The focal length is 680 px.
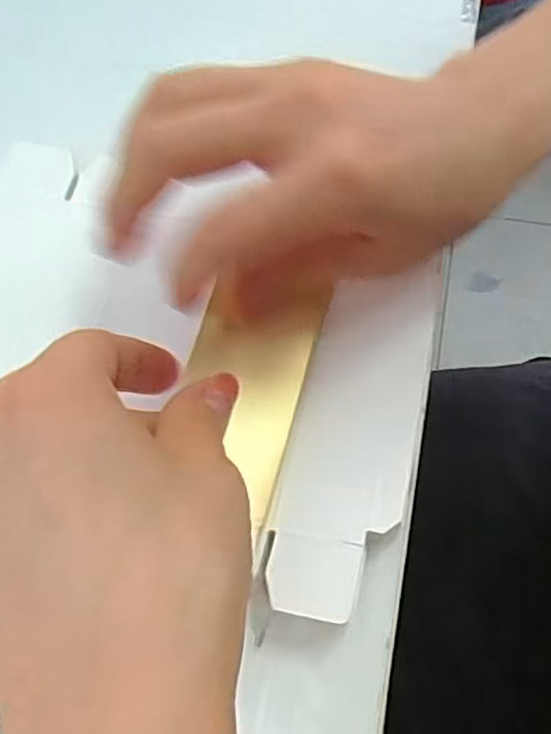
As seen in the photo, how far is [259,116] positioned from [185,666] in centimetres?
14.5

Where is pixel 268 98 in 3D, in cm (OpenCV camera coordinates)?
(-0.1, -8.0, 20.0)

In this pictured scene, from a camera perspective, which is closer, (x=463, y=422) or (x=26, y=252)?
(x=26, y=252)

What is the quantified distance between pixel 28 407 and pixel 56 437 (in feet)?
0.038

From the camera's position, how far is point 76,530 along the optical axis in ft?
0.461

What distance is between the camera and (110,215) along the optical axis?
0.214m

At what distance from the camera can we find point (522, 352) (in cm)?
98.1

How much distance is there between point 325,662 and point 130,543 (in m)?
0.107

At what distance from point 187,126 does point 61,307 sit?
0.317 ft

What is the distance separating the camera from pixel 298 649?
22.0 cm

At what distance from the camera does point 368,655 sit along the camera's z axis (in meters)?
0.218

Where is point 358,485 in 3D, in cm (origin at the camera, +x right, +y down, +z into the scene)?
(2.9, 3.9, 22.7)

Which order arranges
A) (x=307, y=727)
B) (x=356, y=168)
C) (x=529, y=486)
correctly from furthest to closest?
(x=529, y=486) > (x=307, y=727) > (x=356, y=168)

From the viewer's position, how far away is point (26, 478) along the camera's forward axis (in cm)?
14.9

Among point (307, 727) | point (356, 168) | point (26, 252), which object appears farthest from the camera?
point (26, 252)

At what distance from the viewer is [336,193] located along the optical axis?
0.188 m

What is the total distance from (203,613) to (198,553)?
12 millimetres

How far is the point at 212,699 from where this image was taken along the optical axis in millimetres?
132

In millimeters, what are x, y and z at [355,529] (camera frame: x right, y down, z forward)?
(27, 52, 220)

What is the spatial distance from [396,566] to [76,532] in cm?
12.0

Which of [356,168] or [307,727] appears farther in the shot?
[307,727]

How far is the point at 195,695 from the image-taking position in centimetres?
13.1

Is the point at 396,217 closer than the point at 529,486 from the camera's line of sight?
Yes
